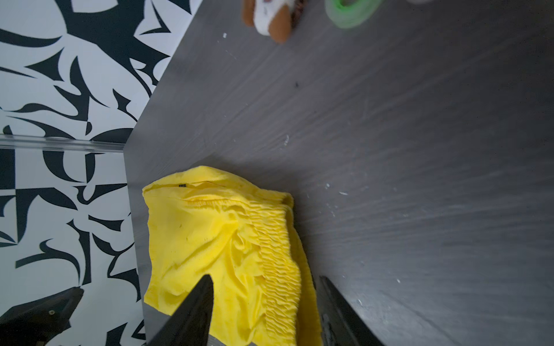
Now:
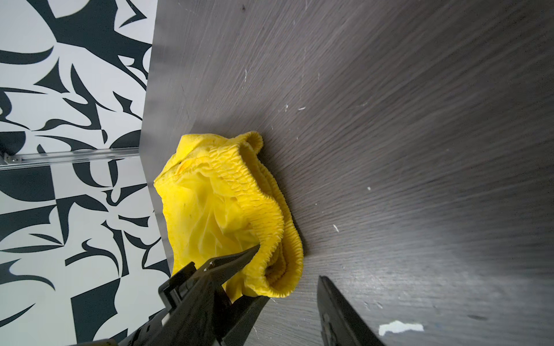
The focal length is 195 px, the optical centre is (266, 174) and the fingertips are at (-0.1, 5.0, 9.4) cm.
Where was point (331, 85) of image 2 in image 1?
[377, 187]
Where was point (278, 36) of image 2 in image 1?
[330, 125]
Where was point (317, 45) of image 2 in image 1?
[369, 151]
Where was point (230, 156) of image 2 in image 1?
[274, 215]
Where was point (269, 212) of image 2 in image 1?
[291, 276]
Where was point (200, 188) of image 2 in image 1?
[217, 224]
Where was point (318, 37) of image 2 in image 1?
[371, 145]
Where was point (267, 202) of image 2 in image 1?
[291, 266]
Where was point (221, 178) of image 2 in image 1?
[252, 226]
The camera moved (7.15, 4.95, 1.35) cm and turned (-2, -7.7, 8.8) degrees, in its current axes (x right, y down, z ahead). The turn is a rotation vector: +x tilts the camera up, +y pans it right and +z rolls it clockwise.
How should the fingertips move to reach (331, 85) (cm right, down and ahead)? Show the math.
In image 1: (377, 187)
Lens distortion: small
With the camera's turn undone = (377, 187) rotated by (2, 7.7, -8.8) degrees = (415, 160)
Shift in x = 415 - 331 = 84 px
Pixels from centre = 415 - 266 = 149 px
Depth = (focal length · move right - pixels from centre · move ahead) / shift = (195 · 7.15 - 149 · 1.35) / 84 = (1394.25 - 201.15) / 84 = 1193.1 / 84 = 14.2 cm
Right of the camera ≈ 4.8 cm
Down from the camera ≈ -6.1 cm
Offset = (right, down, depth) - fingertips = (4.8, -6.1, 14.2) - (-0.1, 5.0, 9.4) = (4.9, -11.1, 4.8) cm
Between the fingers? no
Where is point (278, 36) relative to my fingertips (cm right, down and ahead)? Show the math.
In image 1: (330, 125)
Lens distortion: small
With the camera's turn undone = (330, 125) rotated by (2, 7.7, -8.8) degrees = (352, 103)
Shift in x = 352 - 278 = 74 px
Pixels from centre = 352 - 266 = 86 px
Depth = (focal length · move right - pixels from centre · move ahead) / shift = (195 · 7.15 - 86 · 1.35) / 74 = (1394.25 - 116.1) / 74 = 1278.15 / 74 = 17.3 cm
Right of the camera ≈ 1.1 cm
Down from the camera ≈ -11.6 cm
Offset = (right, down, depth) - fingertips = (1.1, -11.6, 17.3) - (-0.1, 5.0, 9.4) = (1.2, -16.6, 7.9) cm
Between the fingers? no
